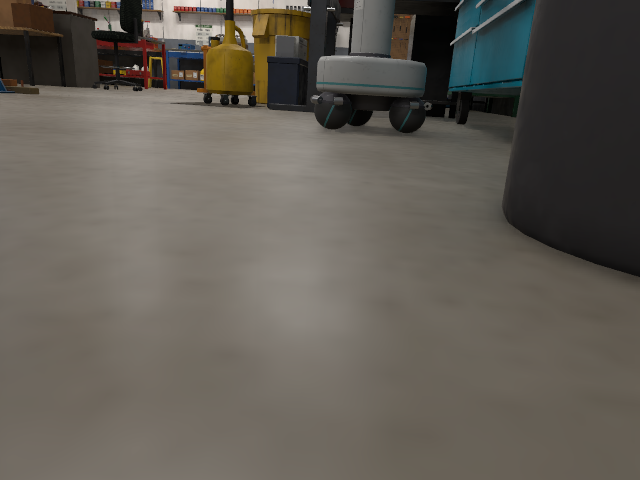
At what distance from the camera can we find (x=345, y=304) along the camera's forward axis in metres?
0.307

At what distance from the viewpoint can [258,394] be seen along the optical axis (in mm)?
211

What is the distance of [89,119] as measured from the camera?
156.4 cm

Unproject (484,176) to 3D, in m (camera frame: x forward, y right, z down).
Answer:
(0.868, 0.307, -0.119)

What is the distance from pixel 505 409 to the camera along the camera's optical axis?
0.693 feet

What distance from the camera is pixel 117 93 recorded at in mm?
4733

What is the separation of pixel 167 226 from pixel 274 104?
9.186ft

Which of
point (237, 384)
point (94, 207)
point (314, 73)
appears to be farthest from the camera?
point (314, 73)

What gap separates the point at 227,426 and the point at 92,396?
0.064 meters

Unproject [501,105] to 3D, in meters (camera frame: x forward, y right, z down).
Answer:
(5.395, 2.108, -1.562)

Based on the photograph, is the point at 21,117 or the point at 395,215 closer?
the point at 395,215

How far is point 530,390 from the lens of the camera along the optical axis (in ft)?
0.743

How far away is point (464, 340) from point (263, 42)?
4.164m

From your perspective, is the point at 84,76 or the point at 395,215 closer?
the point at 395,215

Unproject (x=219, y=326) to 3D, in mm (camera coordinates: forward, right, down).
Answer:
(269, -58, 50)

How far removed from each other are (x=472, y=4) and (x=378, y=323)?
2.372 metres

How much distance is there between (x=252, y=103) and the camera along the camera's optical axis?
335.6 centimetres

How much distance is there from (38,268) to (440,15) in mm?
3560

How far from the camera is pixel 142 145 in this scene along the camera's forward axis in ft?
3.307

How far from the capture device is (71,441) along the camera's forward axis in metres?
0.177

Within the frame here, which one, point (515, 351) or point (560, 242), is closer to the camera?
point (515, 351)

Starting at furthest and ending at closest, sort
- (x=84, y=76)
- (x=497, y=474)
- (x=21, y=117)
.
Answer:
(x=84, y=76)
(x=21, y=117)
(x=497, y=474)

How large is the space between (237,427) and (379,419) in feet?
0.197
